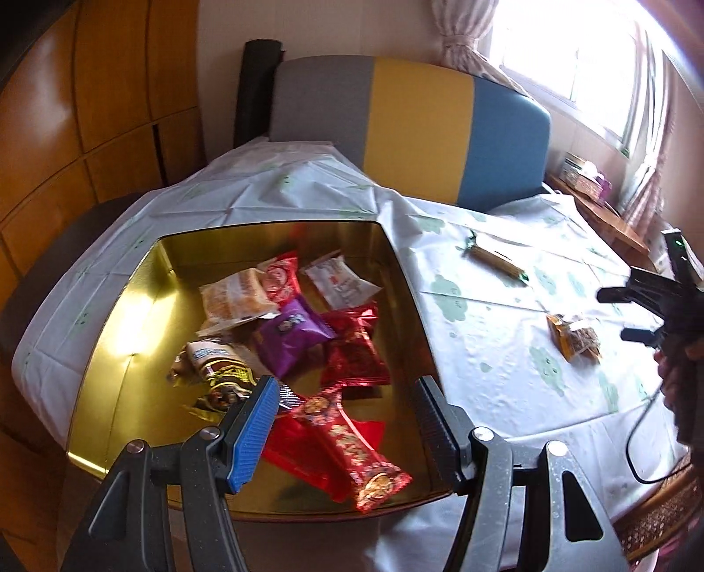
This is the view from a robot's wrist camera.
Q1. Tell me how far it is between the surface at <463, 467> and the gold tin at <131, 308>. [mm]
Not visible? Then just say "unknown".
A1. 303

Q2. By what amount is the surface at <311, 199> deeper than the surface at <221, 374>, in mm?
A2. 273

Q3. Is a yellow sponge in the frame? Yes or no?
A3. no

Q4. Find a crumpled gold-and-brown wrapper. Give the pixel, then the depth in mm. Not visible? Then just say "unknown".
A4. <210, 370>, 162 mm

